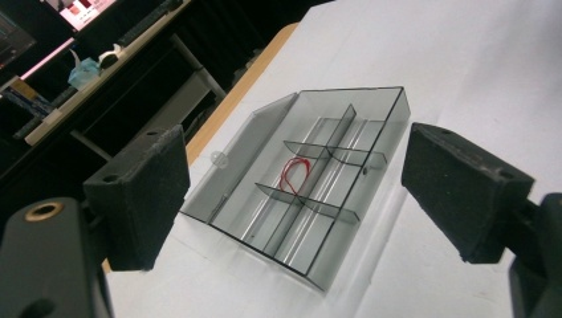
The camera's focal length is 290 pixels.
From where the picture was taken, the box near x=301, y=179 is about 0.308 m away.
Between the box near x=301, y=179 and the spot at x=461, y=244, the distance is 0.230 m.
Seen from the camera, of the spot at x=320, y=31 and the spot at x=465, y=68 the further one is the spot at x=320, y=31.
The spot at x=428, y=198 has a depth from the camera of 0.092 m.
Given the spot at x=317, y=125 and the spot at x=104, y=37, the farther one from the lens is the spot at x=104, y=37.
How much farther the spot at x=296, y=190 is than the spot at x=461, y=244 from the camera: 0.223 m.
